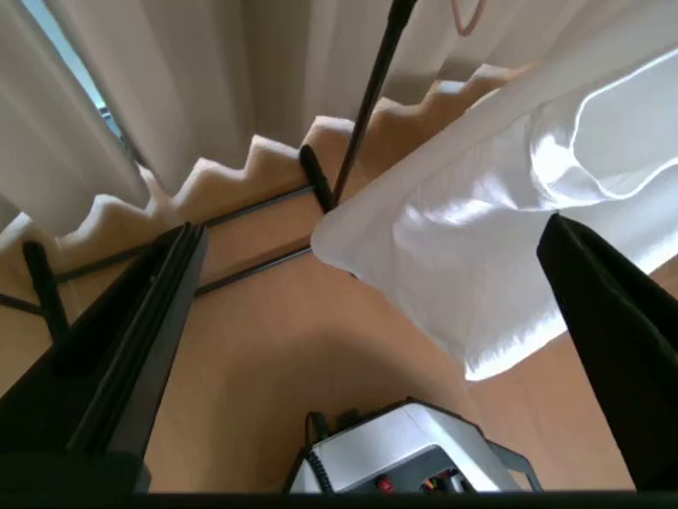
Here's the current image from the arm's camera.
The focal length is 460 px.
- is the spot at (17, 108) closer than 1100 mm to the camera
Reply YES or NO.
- YES
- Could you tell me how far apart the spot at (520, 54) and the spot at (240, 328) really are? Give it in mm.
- 1178 mm
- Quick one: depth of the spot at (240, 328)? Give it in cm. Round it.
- 120 cm
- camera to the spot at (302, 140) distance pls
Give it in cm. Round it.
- 131 cm
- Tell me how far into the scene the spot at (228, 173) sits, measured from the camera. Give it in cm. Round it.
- 130 cm
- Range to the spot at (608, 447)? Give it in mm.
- 1247 mm
